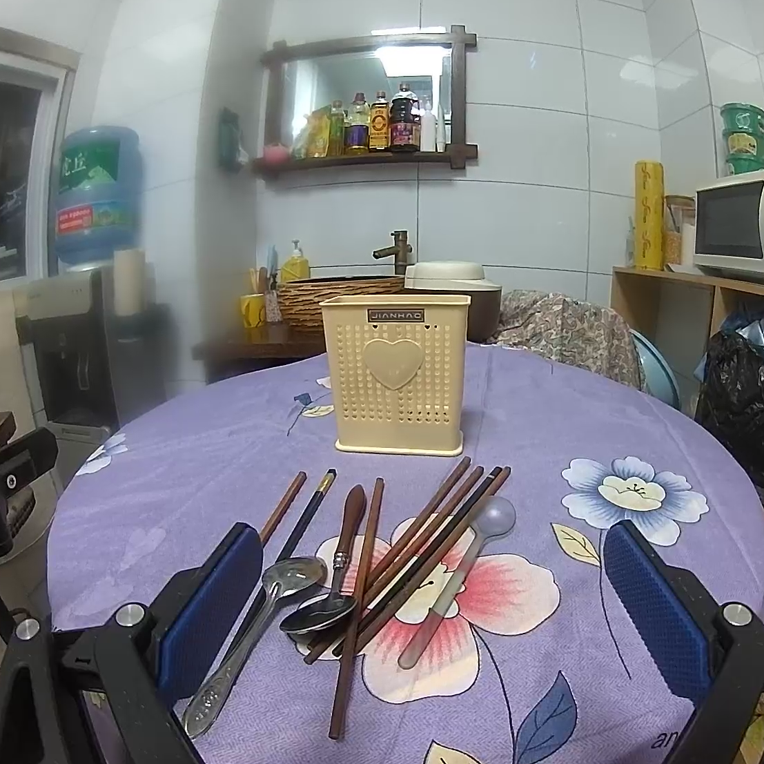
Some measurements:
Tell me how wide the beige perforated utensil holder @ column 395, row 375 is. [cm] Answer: I'd say 13.1 cm.
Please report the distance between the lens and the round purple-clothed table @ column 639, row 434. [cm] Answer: Looks like 46.2 cm.
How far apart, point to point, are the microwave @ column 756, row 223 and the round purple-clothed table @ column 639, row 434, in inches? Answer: approx 26.8 in
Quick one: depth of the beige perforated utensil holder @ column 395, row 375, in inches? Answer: It's about 15.8 in away.
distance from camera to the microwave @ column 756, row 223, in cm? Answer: Depth: 67.6 cm.
